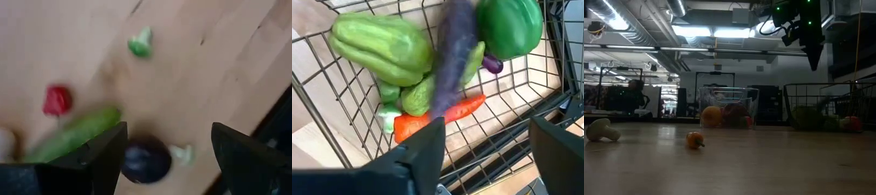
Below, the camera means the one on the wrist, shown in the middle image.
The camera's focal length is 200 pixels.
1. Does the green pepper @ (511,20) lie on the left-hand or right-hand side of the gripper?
right
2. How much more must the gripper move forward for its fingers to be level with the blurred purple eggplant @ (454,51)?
13.5 cm
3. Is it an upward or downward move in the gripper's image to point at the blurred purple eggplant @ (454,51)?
up
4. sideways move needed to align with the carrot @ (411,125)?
left 8.0 cm
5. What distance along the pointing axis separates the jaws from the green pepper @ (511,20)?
14.2 cm
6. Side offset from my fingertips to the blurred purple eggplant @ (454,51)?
left 2.3 cm
